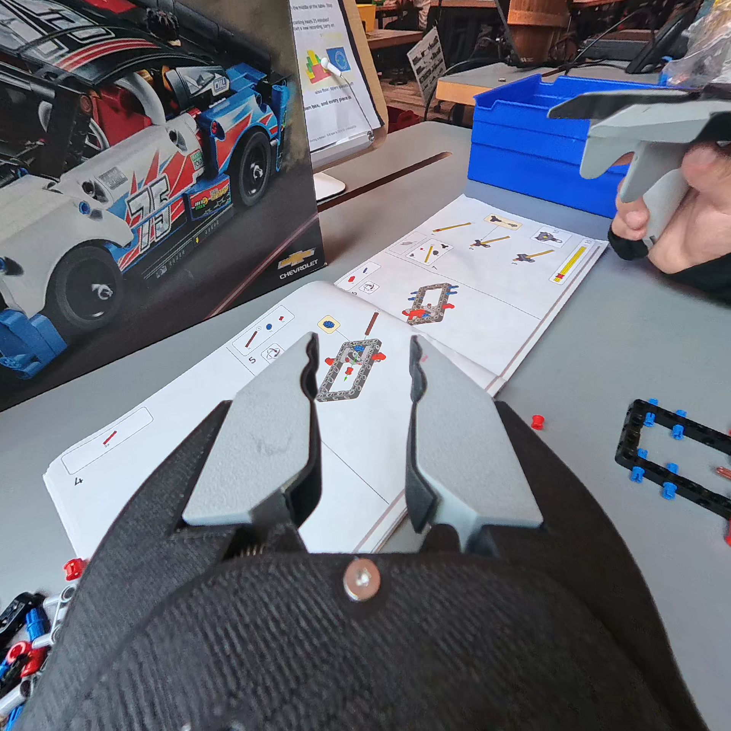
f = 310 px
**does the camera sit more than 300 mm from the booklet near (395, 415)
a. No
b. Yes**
a

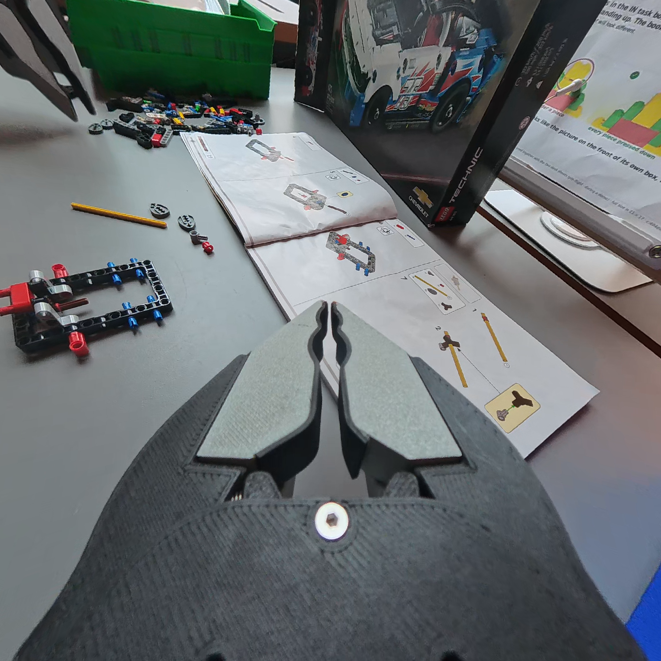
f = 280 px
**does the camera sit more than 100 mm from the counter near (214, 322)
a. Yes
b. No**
a

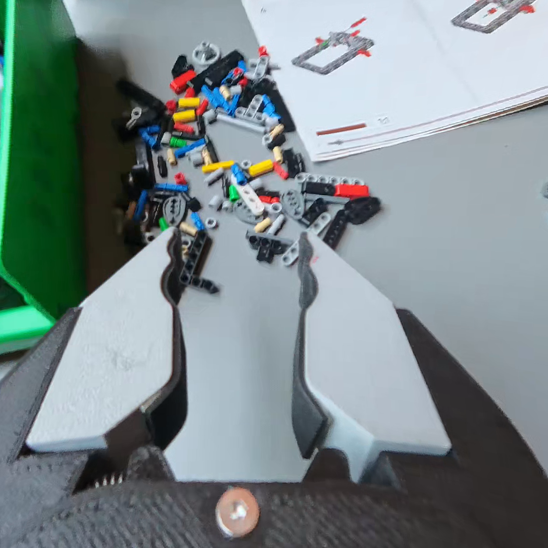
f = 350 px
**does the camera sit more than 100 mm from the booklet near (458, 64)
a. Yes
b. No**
a

